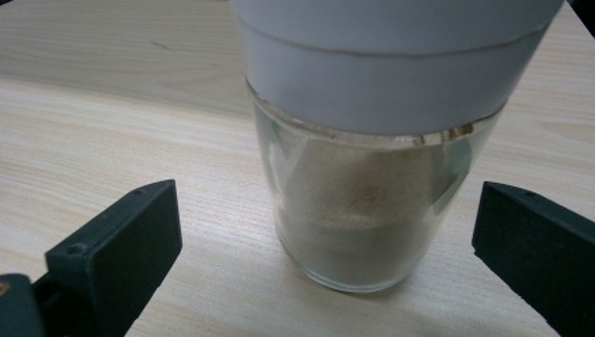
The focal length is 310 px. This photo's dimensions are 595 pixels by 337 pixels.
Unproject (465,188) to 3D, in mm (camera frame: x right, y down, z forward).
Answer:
(97, 12, 175)

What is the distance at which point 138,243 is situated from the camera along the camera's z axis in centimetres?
7.1

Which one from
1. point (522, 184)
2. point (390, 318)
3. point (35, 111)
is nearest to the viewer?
point (390, 318)

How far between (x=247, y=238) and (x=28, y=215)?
132 millimetres

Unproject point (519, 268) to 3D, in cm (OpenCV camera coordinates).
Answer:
(5.8, 2.6, 7.8)

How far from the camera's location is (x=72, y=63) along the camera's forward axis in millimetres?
292

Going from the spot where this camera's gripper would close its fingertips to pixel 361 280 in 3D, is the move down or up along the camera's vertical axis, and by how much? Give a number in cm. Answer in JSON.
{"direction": "down", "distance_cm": 4.1}

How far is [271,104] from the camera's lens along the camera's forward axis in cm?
8.1

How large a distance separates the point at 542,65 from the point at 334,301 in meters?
0.263

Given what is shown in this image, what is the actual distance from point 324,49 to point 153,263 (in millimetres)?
67

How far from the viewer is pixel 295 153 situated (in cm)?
8.7

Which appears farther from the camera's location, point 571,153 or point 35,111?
point 35,111

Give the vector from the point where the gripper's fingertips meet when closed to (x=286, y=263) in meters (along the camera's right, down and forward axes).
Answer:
(-0.014, 0.040, 0.038)

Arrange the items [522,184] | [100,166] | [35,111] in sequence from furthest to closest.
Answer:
[35,111], [100,166], [522,184]

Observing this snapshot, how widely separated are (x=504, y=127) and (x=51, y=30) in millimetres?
461

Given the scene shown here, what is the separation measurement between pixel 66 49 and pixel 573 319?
0.414 meters

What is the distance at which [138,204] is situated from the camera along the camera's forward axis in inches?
2.93

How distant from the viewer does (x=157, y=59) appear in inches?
11.40

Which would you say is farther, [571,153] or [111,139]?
[111,139]

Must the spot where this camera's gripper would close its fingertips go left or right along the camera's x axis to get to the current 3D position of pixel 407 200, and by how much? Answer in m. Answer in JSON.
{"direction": "right", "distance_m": 0.023}

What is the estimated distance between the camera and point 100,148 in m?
0.211

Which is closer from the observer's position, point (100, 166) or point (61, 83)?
point (100, 166)

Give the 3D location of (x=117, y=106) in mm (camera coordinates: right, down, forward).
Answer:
(-144, -50, 243)

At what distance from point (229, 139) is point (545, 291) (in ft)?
0.594

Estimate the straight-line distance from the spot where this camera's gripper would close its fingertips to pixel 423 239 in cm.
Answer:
4.4

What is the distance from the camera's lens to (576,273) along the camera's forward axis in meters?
0.065

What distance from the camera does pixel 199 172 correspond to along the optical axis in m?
0.193
